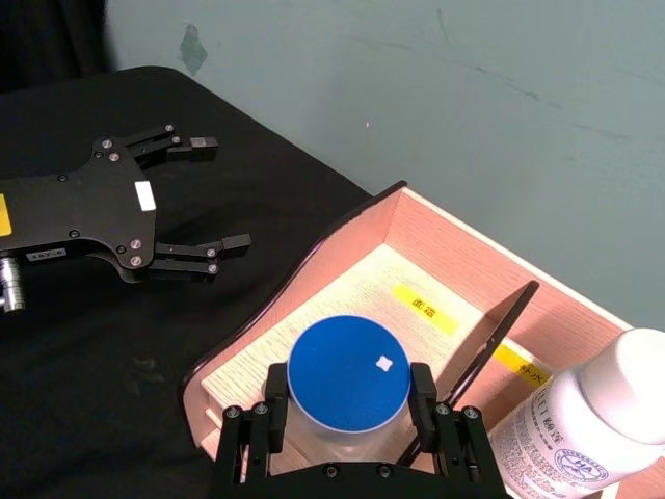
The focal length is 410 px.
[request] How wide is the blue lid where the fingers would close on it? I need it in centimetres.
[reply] 4.8 cm.
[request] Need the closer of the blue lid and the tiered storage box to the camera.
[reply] The blue lid.
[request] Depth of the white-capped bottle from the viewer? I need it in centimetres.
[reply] 15.6 cm.
